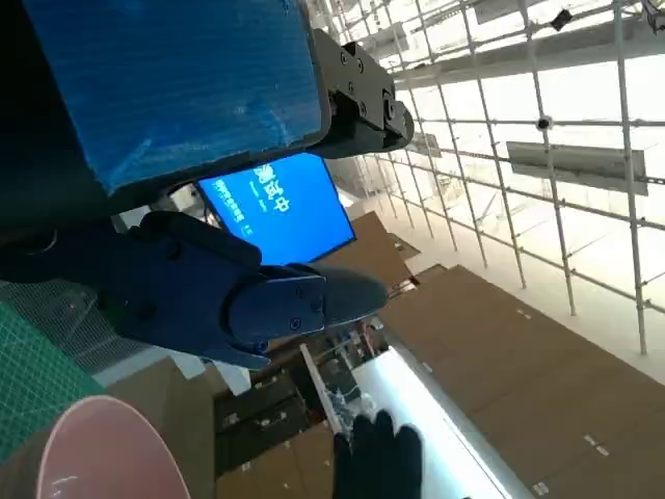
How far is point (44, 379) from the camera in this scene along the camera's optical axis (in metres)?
0.419

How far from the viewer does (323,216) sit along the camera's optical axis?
1200 mm

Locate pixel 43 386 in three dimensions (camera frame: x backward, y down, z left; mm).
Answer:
(-413, 137, 295)

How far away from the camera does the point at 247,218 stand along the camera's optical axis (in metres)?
1.107

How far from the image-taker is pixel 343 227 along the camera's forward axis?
124.0cm

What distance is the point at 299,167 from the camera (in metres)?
1.119

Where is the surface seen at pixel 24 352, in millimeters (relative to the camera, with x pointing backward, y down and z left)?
(-407, 102, 310)

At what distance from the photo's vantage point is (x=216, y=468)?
8.540 feet

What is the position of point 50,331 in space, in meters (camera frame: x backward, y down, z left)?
(-1.250, 0.245, 0.870)

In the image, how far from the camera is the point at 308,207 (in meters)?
1.170

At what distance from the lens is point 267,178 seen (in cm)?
109.0

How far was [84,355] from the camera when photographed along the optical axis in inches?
52.03
